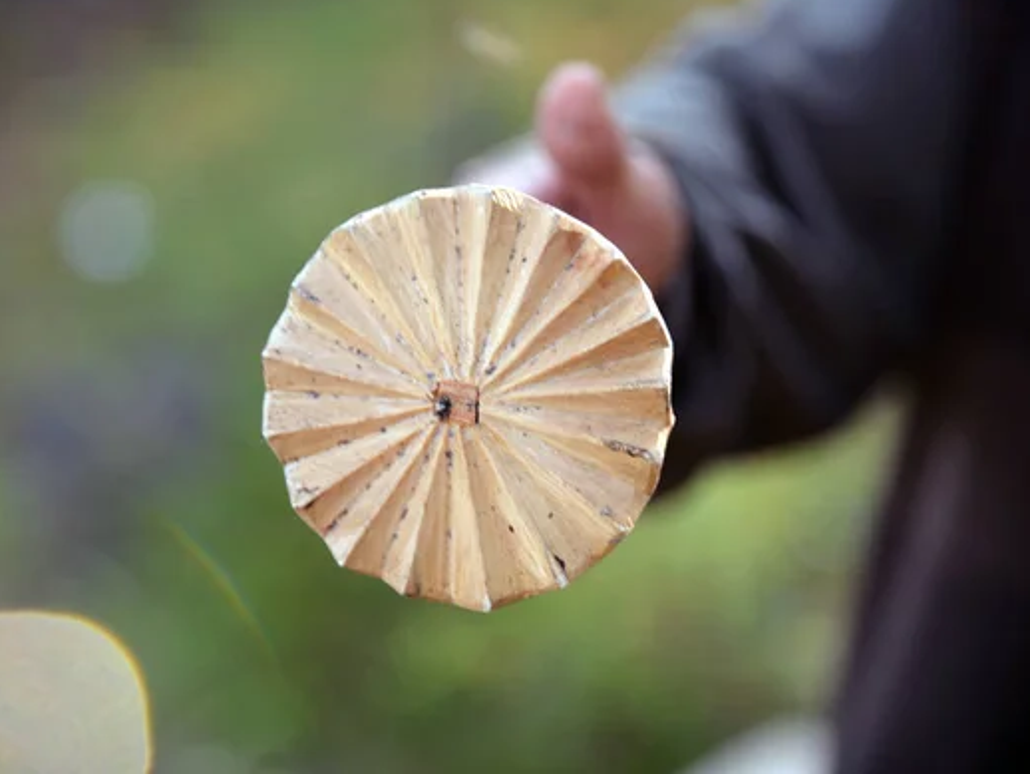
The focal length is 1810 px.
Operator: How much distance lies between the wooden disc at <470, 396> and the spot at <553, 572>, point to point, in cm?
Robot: 7.6 centimetres
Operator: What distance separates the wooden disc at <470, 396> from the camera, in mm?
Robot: 692 millimetres
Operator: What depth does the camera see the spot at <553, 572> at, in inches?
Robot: 27.6 inches
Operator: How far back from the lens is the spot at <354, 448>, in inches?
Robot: 27.8 inches
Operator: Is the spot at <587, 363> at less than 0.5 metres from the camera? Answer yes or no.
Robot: No
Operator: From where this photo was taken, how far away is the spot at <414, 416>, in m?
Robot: 0.696 metres
